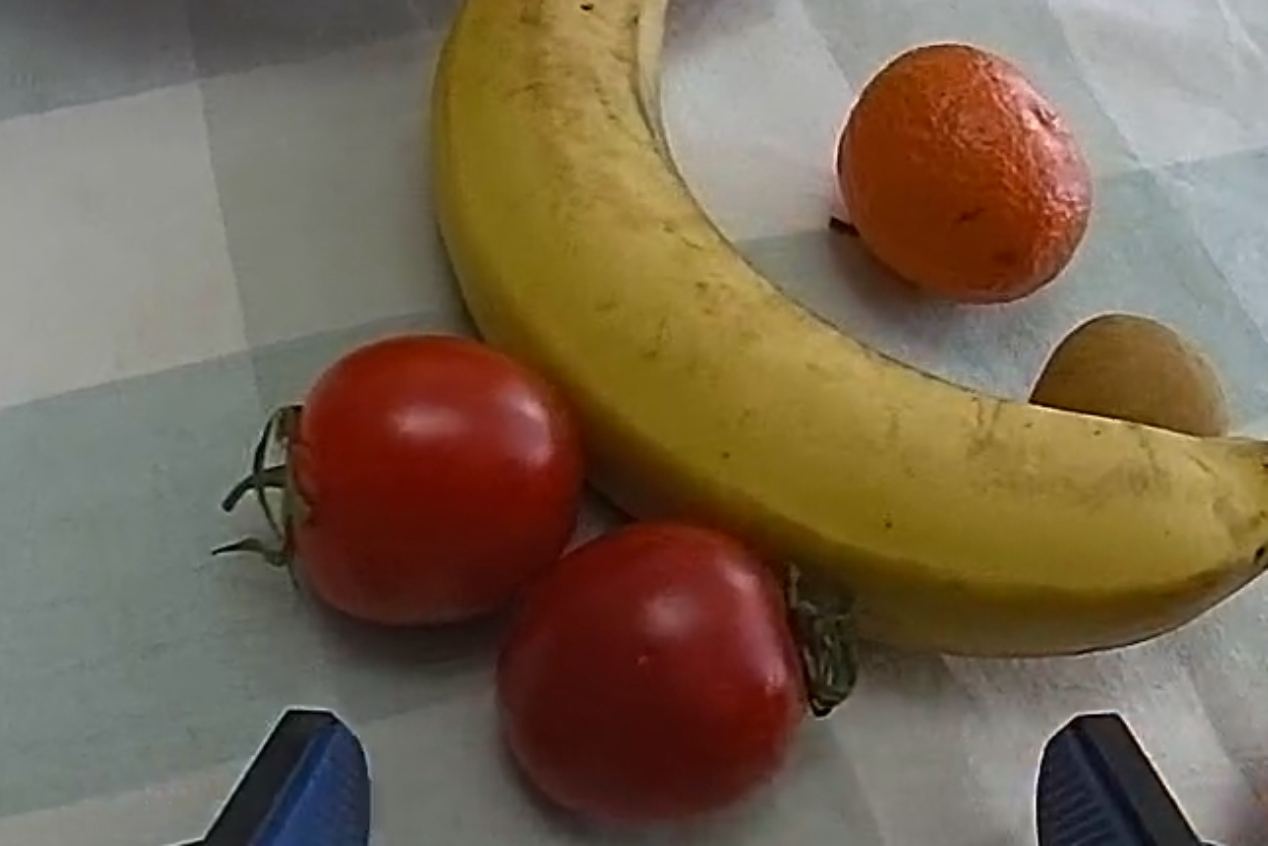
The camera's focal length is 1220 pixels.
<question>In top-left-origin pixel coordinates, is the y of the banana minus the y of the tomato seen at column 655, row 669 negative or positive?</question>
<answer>negative</answer>
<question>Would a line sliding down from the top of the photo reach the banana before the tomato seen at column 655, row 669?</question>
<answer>yes</answer>
